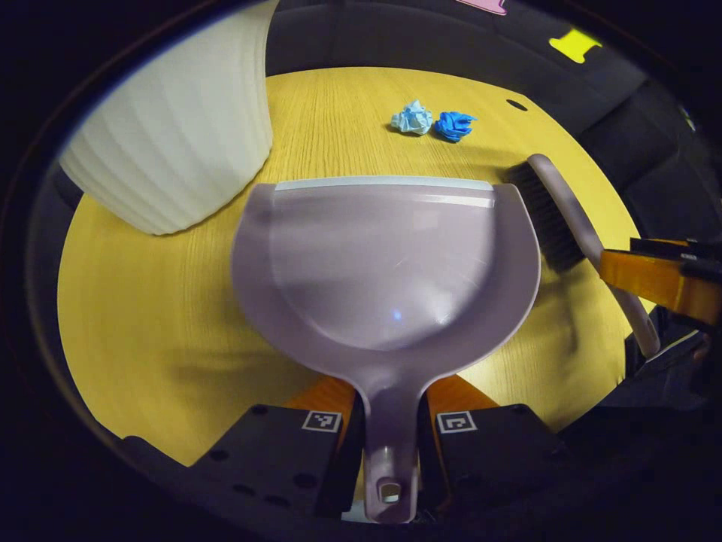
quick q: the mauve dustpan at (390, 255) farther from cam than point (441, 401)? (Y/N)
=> Y
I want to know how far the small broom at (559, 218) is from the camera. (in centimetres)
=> approximately 18.1 centimetres
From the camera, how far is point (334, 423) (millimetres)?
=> approximately 73 millimetres
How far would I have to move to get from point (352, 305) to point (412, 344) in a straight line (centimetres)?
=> approximately 5.1 centimetres
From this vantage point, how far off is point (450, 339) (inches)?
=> approximately 5.5 inches
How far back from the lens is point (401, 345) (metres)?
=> approximately 0.150 metres
